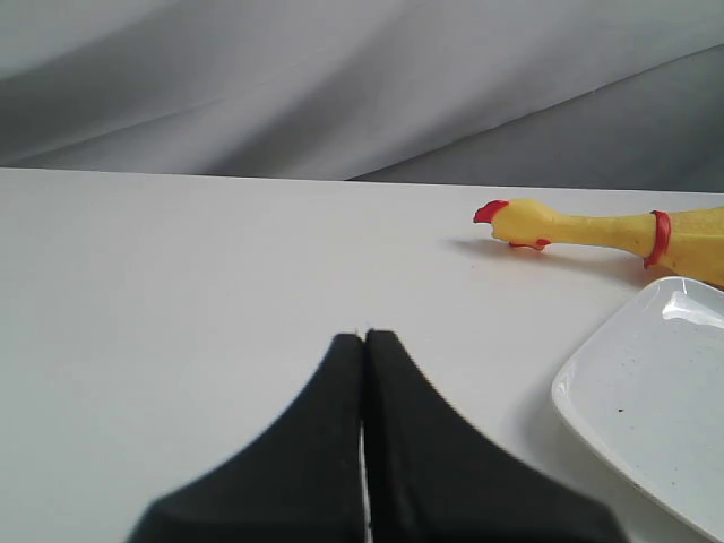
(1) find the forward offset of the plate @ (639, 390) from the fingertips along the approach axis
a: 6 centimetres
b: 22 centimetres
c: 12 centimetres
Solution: b
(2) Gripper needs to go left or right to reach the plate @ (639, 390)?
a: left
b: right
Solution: b
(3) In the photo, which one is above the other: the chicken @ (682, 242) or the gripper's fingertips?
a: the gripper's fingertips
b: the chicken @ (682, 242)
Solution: b
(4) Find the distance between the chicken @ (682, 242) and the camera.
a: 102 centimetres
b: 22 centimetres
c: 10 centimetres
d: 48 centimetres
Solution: d
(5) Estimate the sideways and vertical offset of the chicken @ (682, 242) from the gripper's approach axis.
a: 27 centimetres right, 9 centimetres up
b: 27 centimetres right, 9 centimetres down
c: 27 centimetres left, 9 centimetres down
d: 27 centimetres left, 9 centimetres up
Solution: b
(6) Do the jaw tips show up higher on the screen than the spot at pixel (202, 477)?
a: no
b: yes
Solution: b
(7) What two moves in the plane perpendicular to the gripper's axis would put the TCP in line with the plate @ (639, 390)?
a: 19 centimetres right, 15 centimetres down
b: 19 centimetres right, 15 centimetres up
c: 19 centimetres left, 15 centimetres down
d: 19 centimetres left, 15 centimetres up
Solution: a
